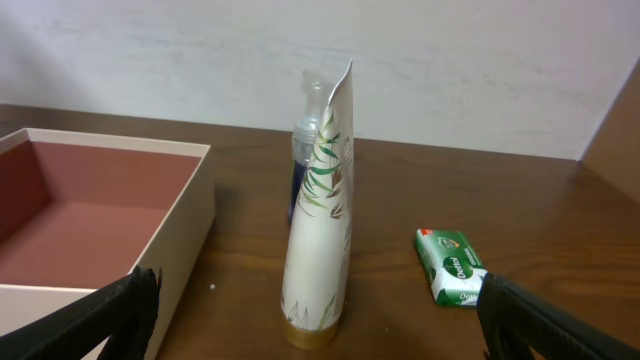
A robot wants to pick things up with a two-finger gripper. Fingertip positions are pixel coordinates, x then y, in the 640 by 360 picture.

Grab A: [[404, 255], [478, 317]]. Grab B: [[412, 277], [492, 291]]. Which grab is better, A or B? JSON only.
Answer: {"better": "B", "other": "slips"}

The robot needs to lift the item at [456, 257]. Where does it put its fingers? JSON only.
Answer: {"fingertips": [[409, 240], [477, 297]]}

